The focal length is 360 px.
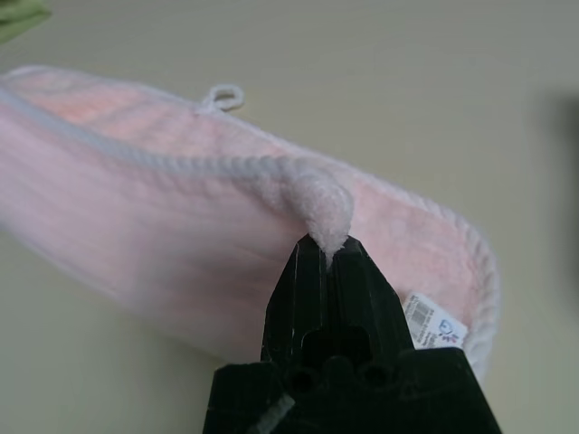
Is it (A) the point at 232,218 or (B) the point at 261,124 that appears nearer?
(A) the point at 232,218

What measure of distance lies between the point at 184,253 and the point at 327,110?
147mm

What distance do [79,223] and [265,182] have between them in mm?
106

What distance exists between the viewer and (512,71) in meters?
0.275

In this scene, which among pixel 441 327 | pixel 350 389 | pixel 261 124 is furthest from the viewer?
pixel 261 124

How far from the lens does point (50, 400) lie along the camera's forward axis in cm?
14.9

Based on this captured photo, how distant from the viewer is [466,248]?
0.576ft

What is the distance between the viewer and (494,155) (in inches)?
8.85

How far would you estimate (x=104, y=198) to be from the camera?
187 mm

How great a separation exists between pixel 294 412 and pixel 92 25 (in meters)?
0.387

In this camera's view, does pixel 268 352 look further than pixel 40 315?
No

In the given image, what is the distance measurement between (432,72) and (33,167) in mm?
283

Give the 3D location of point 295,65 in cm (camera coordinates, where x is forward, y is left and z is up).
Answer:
(28.5, -0.9, 12.2)

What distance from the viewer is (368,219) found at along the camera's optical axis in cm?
18.2

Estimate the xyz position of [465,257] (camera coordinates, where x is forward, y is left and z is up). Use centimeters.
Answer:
(17.3, -8.8, -2.0)

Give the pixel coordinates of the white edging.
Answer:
[227, 166]

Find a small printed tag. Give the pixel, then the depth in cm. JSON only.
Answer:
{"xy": [433, 322], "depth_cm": 15.2}

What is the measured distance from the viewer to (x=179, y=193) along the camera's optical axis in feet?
0.581

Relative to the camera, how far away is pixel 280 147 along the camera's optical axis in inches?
8.67
